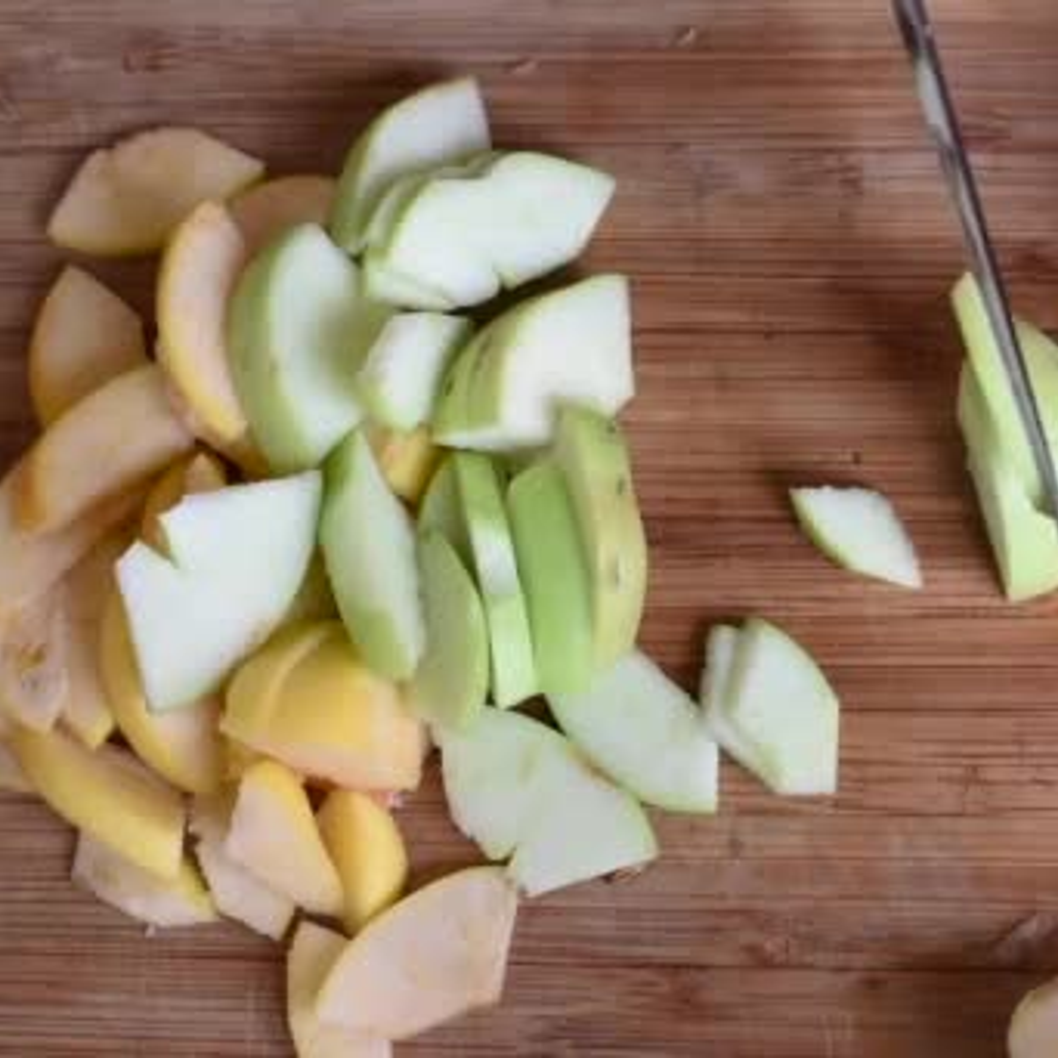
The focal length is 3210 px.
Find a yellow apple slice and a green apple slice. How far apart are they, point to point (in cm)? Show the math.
Yellow apple slice: pixel (146, 190), depth ~ 56.9 cm
Green apple slice: pixel (372, 561), depth ~ 54.3 cm
Difference across the image ~ 7.9 cm
Depth difference = 56.9 - 54.3 = 2.6 cm
Distance = sqrt(difference across the image**2 + depth difference**2) = sqrt(7.9**2 + 2.6**2) = 8.3 cm
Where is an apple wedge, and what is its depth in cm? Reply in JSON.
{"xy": [218, 583], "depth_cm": 54.2}
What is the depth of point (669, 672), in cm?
56.1
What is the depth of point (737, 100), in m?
0.56
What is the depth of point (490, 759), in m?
0.55
